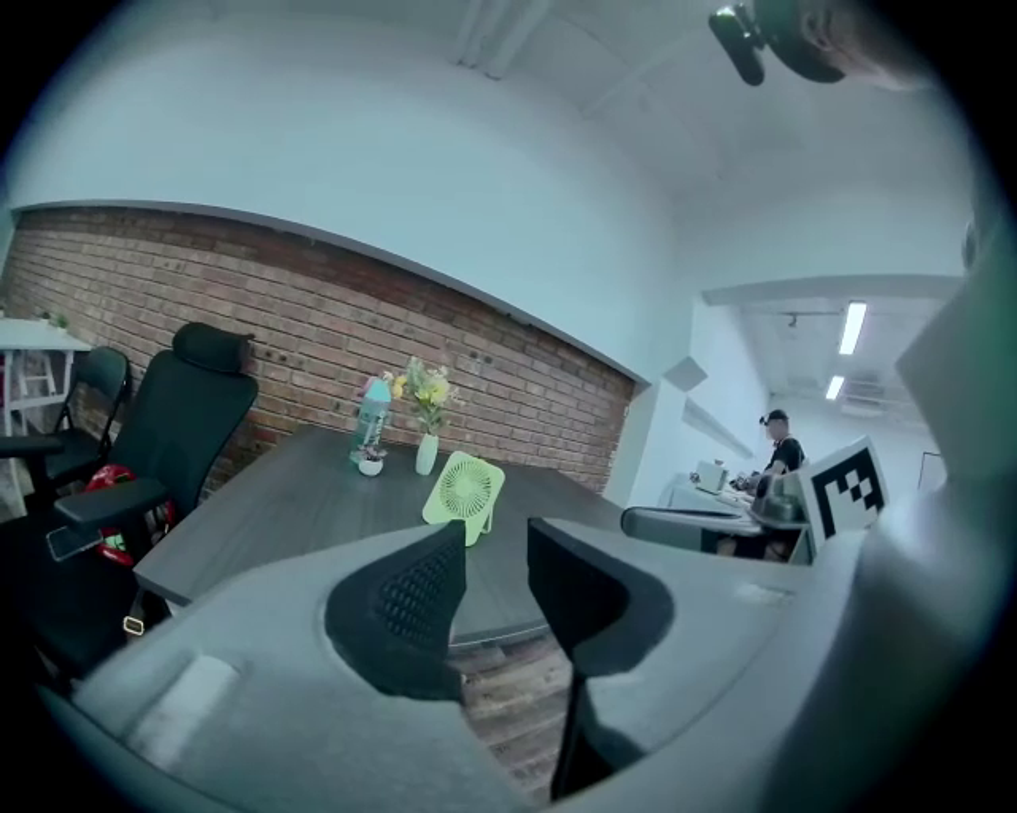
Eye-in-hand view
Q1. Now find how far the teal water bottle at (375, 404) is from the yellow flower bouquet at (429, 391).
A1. 160 millimeters

